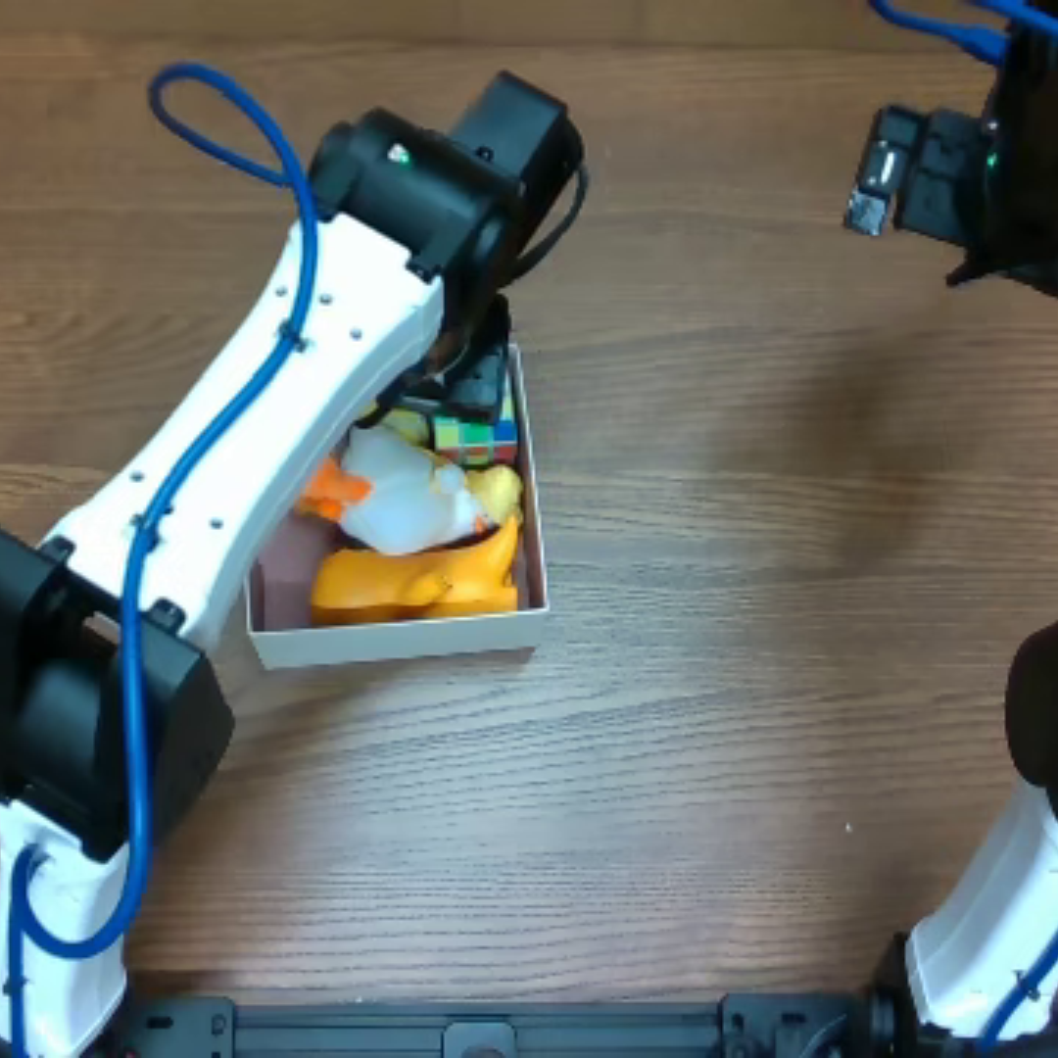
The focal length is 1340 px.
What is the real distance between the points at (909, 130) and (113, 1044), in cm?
64.4
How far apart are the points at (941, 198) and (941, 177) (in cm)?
1.1
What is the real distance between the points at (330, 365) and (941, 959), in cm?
43.5
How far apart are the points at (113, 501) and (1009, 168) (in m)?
0.455
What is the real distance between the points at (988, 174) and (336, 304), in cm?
35.8
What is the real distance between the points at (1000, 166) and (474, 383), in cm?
28.3
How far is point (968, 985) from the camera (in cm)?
65.2
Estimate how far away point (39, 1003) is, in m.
0.628
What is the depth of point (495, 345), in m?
0.724
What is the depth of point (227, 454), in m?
0.488
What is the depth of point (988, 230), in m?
0.693
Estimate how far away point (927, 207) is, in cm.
70.6
